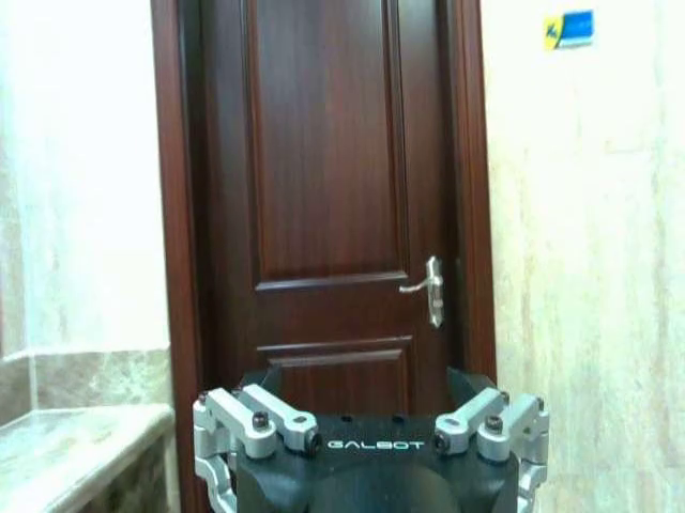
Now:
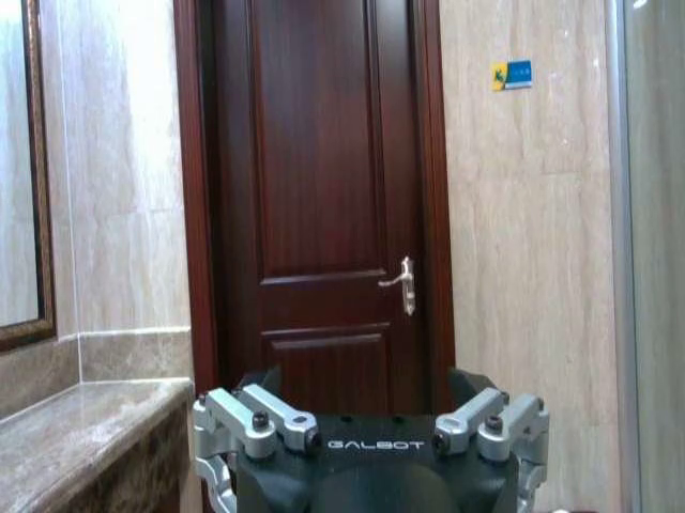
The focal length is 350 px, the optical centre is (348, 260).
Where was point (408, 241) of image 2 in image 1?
[435, 238]
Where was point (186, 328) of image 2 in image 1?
[164, 345]
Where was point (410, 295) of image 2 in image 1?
[437, 303]
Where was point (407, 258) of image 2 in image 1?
[433, 259]
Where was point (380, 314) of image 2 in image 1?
[400, 326]
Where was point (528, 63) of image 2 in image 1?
[589, 14]
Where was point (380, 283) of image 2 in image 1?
[400, 289]
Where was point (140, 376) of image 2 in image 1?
[107, 403]
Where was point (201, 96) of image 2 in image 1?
[181, 59]
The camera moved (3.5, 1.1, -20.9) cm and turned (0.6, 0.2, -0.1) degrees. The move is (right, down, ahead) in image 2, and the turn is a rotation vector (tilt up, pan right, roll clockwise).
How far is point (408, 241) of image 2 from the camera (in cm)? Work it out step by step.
Match in image 1: (435, 238)
Lens distortion: small
With the camera's turn undone = (435, 238) rotated by (-0.6, -0.2, 0.1) degrees = (434, 242)
Shift in x = 434 - 408 = 26 px
Pixels from centre = 434 - 348 = 86 px
Depth = (focal length * move right - pixels from centre * move ahead) / shift = (350 * 3.5 - 86 * (-20.9)) / 26 = (1225 - (-1797.4)) / 26 = 3022.4 / 26 = 116.2 cm
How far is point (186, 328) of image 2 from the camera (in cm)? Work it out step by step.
Match in image 1: (164, 345)
Lens distortion: small, but non-square pixels can throw off triangulation
Depth by eye ~ 110.0 cm
